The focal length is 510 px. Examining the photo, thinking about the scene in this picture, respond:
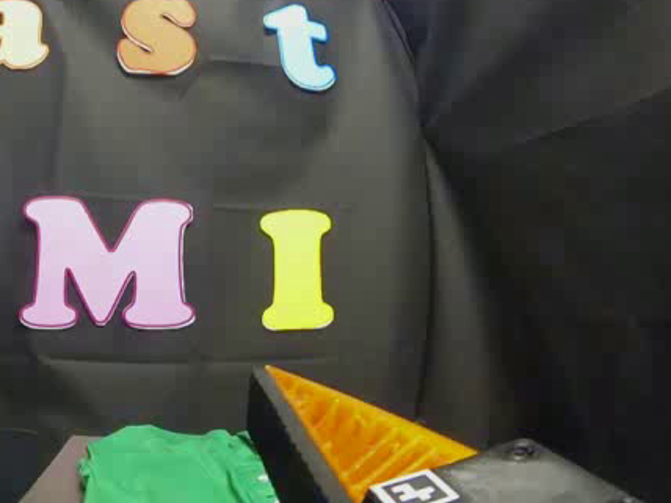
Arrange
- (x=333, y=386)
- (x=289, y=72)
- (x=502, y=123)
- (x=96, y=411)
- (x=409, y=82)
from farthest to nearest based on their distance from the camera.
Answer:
1. (x=409, y=82)
2. (x=289, y=72)
3. (x=333, y=386)
4. (x=502, y=123)
5. (x=96, y=411)

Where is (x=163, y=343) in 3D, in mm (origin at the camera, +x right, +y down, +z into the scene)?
(-330, 221, 987)

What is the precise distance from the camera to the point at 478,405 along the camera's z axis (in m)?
1.08

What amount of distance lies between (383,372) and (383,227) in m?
0.38

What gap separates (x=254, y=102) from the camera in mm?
1165

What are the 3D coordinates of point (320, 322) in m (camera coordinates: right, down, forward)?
(-0.025, 0.176, 1.134)

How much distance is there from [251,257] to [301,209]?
0.17 m

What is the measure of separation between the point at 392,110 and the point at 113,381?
3.232ft

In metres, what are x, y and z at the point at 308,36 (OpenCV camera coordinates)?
(-0.040, -0.638, 1.256)

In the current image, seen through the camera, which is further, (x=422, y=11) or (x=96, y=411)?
(x=422, y=11)

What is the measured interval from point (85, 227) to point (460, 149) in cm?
86.1

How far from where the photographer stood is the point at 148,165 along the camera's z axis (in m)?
1.03

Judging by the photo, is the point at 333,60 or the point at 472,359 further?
the point at 333,60

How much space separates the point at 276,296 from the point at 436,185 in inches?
19.42

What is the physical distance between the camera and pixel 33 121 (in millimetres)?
929

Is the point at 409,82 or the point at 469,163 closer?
the point at 469,163

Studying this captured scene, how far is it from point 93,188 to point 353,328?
2.199 feet

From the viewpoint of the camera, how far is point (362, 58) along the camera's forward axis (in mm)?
1301

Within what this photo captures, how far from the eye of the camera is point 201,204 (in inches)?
42.12

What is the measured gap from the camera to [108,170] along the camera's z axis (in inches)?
38.99

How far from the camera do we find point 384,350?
3.839ft

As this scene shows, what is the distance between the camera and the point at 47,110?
94.7cm

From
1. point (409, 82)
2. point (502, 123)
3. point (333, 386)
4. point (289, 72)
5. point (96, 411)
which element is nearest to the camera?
point (96, 411)
